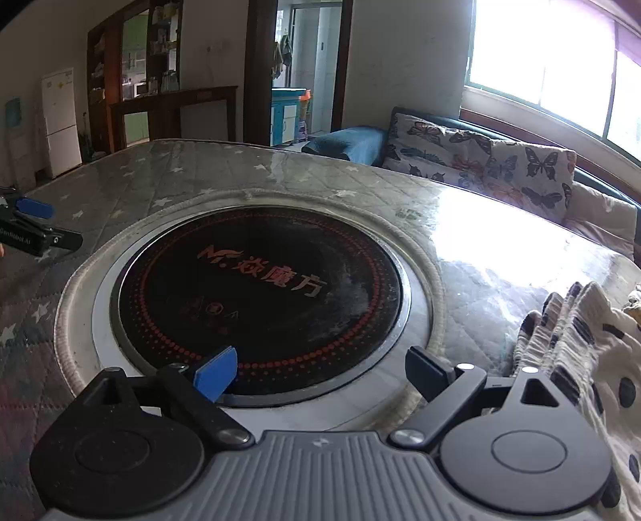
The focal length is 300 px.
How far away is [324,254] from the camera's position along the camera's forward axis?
26.1 cm

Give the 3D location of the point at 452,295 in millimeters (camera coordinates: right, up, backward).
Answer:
(106, -13, -232)

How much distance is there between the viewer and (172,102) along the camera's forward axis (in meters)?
1.656

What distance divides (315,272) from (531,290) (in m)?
0.218

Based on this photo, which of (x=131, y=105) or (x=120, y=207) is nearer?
(x=120, y=207)

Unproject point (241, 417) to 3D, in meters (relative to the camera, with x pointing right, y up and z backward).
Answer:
(-0.044, -0.071, -0.136)

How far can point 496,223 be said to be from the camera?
0.369 metres

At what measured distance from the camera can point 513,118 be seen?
1.899 m

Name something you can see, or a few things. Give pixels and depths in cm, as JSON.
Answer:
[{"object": "dark wood cabinet", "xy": [172, 108], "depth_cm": 172.1}, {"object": "doorway", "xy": [301, 72], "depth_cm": 364.2}, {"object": "round black cooktop", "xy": [261, 293], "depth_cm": 21.2}]

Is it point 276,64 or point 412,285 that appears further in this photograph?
point 276,64

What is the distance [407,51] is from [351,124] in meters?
0.698

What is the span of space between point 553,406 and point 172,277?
0.252 metres

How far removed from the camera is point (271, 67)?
2.163m

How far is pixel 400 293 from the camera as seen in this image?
0.227 m

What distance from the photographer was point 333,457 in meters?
0.050

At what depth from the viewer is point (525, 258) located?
29.9 centimetres

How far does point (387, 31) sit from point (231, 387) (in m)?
2.208

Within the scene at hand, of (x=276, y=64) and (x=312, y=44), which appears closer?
(x=276, y=64)
